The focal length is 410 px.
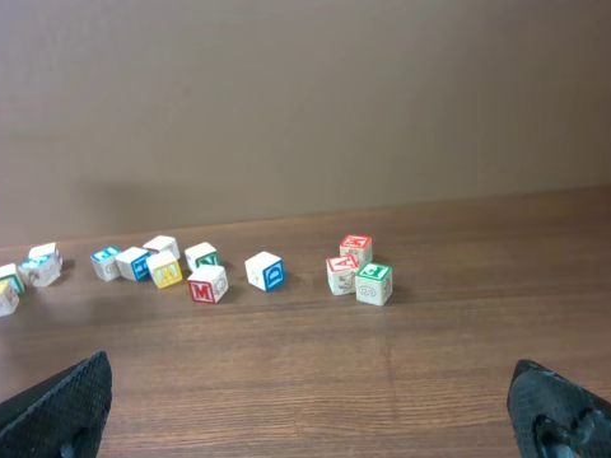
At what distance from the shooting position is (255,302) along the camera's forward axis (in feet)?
1.474

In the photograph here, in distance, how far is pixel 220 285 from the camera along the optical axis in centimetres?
45.6

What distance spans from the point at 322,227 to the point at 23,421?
21.12 inches

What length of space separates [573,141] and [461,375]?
1.509 feet

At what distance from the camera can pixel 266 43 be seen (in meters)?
0.538

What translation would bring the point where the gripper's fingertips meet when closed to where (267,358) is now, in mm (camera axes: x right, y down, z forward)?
(-34, 80, 272)

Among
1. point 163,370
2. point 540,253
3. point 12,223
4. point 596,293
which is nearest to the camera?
point 163,370

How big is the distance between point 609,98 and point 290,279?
0.520 m

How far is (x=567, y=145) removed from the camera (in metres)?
0.605

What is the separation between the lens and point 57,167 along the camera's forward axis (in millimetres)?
607

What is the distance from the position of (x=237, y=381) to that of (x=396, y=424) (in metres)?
0.134

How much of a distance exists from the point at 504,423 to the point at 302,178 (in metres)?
0.423

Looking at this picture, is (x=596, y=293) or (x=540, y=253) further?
(x=540, y=253)

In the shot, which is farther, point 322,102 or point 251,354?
point 322,102

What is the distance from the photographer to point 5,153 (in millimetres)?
596

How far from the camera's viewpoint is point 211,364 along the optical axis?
1.208 ft

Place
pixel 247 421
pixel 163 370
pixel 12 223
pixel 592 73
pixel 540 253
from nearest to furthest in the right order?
pixel 247 421 < pixel 163 370 < pixel 540 253 < pixel 592 73 < pixel 12 223

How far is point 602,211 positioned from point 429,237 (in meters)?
0.247

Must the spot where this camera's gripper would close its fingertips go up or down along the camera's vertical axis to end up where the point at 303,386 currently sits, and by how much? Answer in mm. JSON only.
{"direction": "down", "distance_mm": 93}

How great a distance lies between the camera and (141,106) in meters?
0.570

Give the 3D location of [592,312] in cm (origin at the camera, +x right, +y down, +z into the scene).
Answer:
(26.6, 7.7, 37.6)

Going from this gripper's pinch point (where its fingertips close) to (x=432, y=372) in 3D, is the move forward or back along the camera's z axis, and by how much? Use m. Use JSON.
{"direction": "forward", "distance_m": 0.239}

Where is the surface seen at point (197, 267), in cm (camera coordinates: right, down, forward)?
(-12.8, 4.6, 49.5)

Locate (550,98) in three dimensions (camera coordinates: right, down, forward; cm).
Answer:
(34.7, -18.5, 57.5)

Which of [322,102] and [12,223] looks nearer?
[322,102]

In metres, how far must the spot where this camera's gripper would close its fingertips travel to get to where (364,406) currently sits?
0.241

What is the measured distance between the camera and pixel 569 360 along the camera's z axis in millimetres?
327
